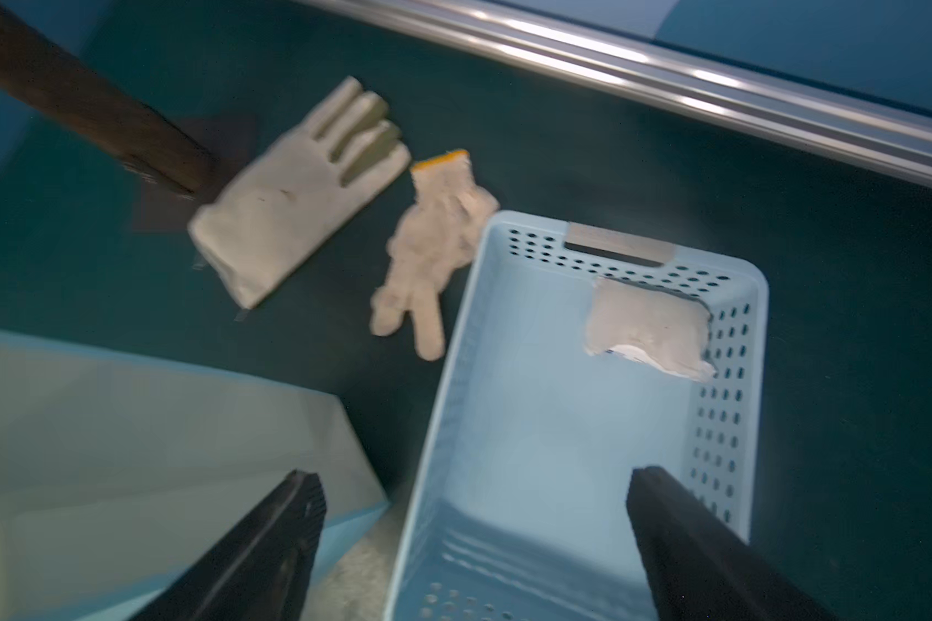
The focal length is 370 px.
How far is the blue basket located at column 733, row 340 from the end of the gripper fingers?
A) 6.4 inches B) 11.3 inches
B

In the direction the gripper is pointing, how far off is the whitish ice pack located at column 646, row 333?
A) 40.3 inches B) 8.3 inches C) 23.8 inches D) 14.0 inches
B

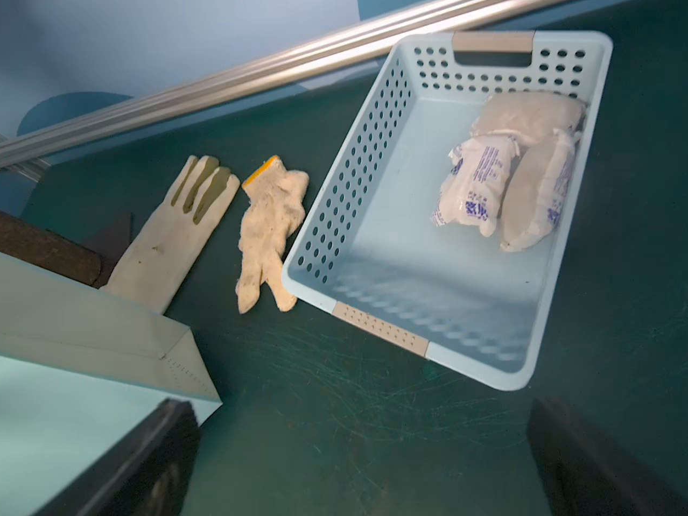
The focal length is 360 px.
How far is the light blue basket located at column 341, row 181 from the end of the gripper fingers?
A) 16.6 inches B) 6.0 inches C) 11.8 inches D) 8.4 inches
C

